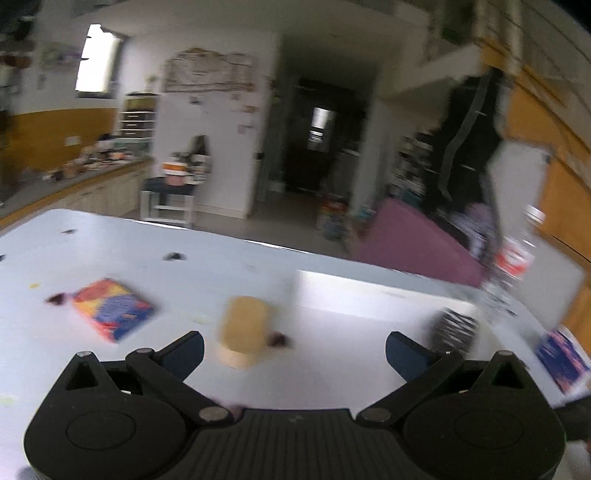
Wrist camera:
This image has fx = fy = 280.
Prompt: Judging by the image, how wide do you think the beige case is (millimetres)?
Response: 46

Prompt: The colourful small box near (111, 308) is how far from the beige case near (244, 329) (millimetres)?
Response: 147

Prompt: Need depth of the beige case from the camera. Give it in millimetres.
Response: 266

